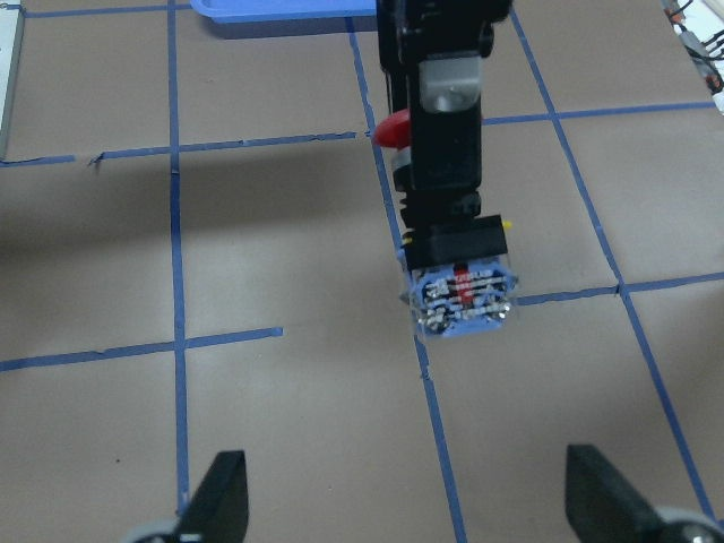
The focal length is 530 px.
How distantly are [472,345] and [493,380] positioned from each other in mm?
40

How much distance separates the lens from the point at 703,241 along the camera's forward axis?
2.013 feet

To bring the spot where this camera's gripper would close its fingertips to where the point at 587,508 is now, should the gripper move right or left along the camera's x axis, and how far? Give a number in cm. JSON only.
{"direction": "right", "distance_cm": 4.4}

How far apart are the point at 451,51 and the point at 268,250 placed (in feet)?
1.196

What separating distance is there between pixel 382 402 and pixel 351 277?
13.5 cm

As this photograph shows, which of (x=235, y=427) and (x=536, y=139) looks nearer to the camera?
(x=235, y=427)

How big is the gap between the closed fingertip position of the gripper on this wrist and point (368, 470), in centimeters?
34.7

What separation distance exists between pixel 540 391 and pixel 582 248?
0.586 feet

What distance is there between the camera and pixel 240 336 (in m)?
0.528

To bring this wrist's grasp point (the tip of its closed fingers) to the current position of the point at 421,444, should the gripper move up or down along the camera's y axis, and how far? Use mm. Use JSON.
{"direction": "down", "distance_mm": 105}

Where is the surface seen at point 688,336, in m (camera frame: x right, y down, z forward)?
(0.347, 0.070, 0.561)

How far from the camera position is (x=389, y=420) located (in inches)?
19.83

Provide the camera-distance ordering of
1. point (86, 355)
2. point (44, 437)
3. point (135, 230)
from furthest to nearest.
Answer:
point (135, 230) > point (86, 355) > point (44, 437)

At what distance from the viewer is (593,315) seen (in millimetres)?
564

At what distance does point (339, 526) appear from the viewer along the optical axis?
46.2cm

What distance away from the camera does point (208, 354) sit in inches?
20.39

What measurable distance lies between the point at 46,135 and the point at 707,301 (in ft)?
2.544

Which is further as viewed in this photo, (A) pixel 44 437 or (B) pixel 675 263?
(B) pixel 675 263

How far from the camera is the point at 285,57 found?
688 mm

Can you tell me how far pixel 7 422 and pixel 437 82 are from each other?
484 millimetres

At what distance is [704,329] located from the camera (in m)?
0.566

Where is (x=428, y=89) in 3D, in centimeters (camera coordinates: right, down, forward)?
(3.1, -9.0, 25.9)

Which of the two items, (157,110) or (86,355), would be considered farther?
(157,110)

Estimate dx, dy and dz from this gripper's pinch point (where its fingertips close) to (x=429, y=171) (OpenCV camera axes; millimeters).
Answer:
(25, -114, 135)

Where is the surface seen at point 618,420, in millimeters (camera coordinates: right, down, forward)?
(250, 147, 518)

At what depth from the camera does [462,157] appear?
29.0cm

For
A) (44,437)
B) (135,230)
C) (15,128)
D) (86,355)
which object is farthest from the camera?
(15,128)
